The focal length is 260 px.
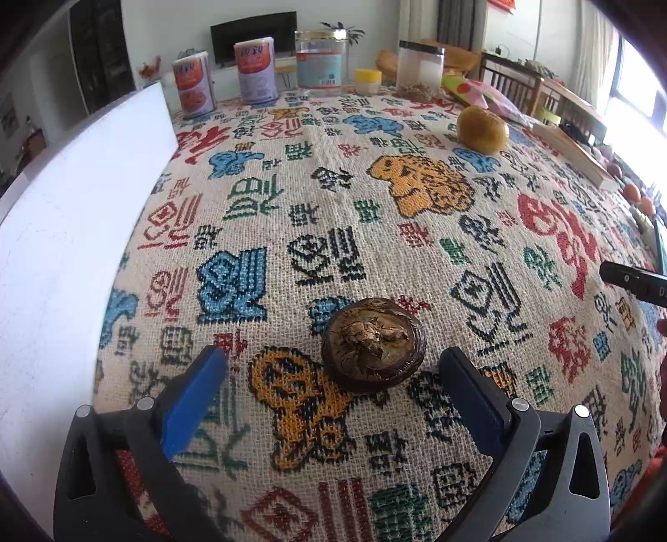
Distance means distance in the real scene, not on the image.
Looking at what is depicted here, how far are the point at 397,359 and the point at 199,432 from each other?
93 millimetres

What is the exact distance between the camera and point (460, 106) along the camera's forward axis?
36.8cm

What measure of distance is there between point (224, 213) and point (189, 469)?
165 mm

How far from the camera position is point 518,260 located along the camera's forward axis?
0.14 m

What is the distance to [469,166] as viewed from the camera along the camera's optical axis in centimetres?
22.2

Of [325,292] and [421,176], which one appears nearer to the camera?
[325,292]

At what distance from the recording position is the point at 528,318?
0.12m

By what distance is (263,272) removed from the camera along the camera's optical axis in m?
0.14

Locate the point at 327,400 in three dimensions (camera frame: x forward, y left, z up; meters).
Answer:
(0.102, 0.001, -0.053)

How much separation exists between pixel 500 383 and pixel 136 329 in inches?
7.96

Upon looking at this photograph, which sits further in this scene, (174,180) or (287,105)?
(287,105)

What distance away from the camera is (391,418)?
0.09 metres

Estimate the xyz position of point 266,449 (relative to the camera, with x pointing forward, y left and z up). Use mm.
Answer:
(88, 27, -73)

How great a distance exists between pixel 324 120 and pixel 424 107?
0.635 feet

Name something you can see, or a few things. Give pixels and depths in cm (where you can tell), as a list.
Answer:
- patterned tablecloth (333, 208): 17.1 cm
- white board (62, 249)
- yellow-brown round fruit (482, 128): 21.4 cm

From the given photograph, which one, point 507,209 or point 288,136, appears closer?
point 507,209

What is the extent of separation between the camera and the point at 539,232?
165 millimetres

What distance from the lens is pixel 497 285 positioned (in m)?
0.13
